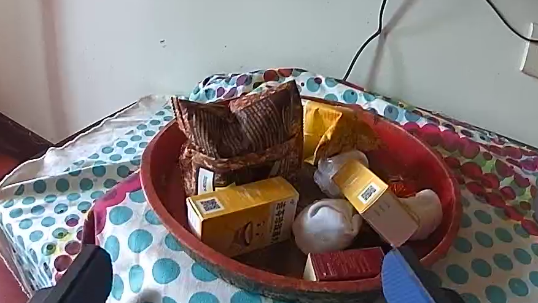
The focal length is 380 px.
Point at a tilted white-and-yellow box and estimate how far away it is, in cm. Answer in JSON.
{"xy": [376, 203], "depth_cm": 26.8}
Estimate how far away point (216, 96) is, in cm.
68.9
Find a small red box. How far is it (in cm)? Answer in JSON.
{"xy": [345, 264], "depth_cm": 26.3}
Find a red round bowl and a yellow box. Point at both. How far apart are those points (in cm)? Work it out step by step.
Red round bowl: at (440, 175), depth ≈ 37.6 cm
Yellow box: at (247, 215), depth ≈ 28.7 cm
Difference across the image ≈ 21.4 cm
Depth difference = 37.6 − 28.7 = 8.9 cm
Straight-line distance = √(difference across the image² + depth difference²) = √(21.4² + 8.9²) = 23.2 cm
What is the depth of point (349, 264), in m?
0.263
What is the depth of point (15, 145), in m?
1.435
